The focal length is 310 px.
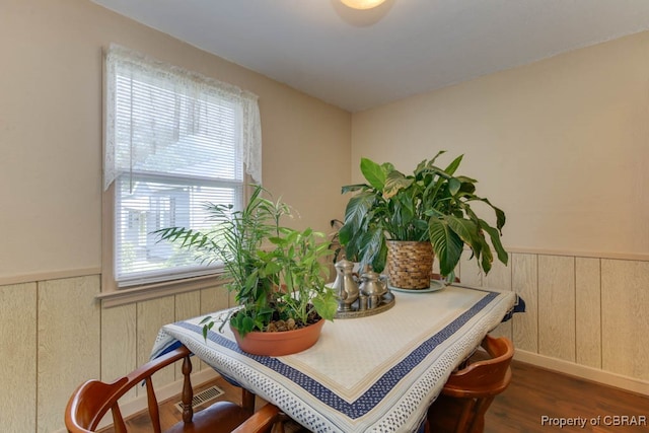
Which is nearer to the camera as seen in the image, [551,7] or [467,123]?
[551,7]

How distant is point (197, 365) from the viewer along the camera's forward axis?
85.3 inches

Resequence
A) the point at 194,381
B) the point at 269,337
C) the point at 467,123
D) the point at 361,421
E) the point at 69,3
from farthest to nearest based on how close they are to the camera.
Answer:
the point at 467,123 > the point at 194,381 > the point at 69,3 > the point at 269,337 > the point at 361,421

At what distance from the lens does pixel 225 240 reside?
95 centimetres

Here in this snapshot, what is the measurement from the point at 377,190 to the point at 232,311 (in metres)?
0.96

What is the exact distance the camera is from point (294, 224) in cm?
286

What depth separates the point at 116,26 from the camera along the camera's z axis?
69.4 inches

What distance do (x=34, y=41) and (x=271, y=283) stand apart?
175cm

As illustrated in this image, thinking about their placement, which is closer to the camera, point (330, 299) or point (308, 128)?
point (330, 299)

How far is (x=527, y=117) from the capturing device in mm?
2373

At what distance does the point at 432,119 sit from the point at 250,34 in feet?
5.75

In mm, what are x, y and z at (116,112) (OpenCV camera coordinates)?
(-1182, -592, 1730)

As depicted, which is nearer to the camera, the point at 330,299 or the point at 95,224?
the point at 330,299

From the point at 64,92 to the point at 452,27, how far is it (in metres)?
2.25

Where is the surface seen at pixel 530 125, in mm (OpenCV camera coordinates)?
(1597, -706, 2361)

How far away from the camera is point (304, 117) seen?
9.63 ft

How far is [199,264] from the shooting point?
7.06 ft

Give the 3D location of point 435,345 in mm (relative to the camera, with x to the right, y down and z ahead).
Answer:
(356, 413, 979)

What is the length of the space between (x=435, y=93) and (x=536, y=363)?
2.40 m

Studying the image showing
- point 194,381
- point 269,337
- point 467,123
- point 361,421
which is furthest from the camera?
point 467,123

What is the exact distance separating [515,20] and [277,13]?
143 centimetres

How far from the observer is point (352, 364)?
85 centimetres

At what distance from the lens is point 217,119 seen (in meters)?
2.23
